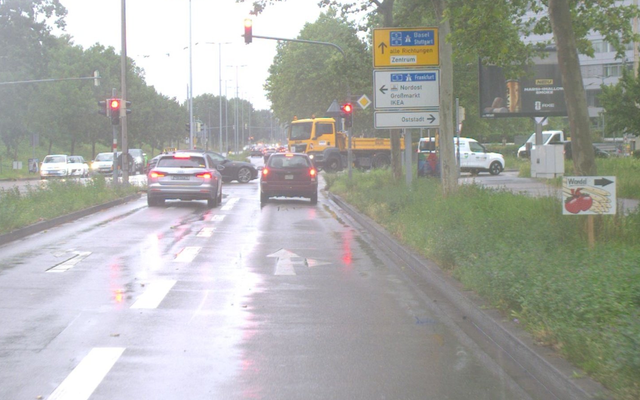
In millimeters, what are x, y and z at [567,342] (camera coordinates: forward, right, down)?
(10783, 1741, 995)

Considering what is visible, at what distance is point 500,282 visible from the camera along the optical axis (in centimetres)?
1352

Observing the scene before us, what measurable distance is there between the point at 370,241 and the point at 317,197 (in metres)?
10.5

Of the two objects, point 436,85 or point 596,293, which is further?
point 436,85

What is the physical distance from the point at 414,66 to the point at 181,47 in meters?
6.83

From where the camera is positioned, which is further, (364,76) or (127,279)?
(364,76)

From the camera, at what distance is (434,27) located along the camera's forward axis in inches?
1751

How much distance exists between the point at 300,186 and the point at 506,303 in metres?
30.6

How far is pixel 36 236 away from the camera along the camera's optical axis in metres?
25.8

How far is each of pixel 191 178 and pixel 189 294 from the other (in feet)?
78.8

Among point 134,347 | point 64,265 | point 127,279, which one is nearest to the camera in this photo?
point 134,347

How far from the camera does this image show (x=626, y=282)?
10848 mm

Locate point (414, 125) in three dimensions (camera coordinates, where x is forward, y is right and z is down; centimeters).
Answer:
(4462, 276, -217)

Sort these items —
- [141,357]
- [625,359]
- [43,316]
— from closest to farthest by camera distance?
1. [625,359]
2. [141,357]
3. [43,316]

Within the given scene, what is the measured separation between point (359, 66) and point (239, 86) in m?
5.49

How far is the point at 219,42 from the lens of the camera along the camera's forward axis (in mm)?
44510

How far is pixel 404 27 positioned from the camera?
44552 millimetres

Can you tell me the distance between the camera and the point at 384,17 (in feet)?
146

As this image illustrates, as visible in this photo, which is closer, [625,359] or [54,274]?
[625,359]

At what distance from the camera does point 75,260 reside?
2076 cm

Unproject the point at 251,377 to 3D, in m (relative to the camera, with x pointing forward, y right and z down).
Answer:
(10.37, -0.47, 1.20)

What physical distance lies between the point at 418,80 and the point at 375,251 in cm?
512

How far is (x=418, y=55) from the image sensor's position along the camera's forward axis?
44554 millimetres
